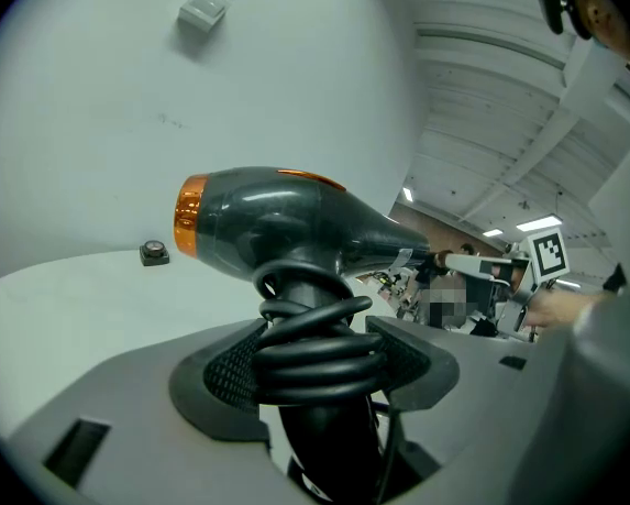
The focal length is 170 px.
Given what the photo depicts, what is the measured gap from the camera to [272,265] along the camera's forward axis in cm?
10.2

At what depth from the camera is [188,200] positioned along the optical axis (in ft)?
0.309

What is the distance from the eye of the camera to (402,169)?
143.8cm

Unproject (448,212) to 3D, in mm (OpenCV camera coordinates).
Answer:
(4335, -1231, 4432)

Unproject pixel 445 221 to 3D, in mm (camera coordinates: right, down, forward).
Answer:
(4201, -932, 4435)

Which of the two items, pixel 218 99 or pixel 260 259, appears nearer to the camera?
pixel 260 259

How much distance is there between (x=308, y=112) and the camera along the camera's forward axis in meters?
0.453

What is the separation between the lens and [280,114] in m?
0.398

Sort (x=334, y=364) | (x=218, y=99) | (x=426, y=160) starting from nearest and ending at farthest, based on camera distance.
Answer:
(x=334, y=364)
(x=218, y=99)
(x=426, y=160)

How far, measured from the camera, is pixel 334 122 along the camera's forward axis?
554 millimetres

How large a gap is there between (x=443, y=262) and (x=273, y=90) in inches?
23.12

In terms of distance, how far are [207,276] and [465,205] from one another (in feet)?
17.769

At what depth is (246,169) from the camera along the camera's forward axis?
10.4cm

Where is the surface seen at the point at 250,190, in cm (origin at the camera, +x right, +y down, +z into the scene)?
(-4.2, -3.9, 9.8)

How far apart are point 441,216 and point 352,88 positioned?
560.4cm

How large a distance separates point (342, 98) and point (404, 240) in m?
0.714

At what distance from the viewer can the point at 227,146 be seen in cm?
35.2

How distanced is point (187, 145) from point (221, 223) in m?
0.375

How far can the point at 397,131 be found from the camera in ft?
3.193

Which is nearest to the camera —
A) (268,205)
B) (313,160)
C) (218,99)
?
(268,205)

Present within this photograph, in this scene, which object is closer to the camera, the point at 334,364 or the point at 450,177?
the point at 334,364

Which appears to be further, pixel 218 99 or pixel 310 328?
pixel 218 99

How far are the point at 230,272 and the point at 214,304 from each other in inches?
10.28
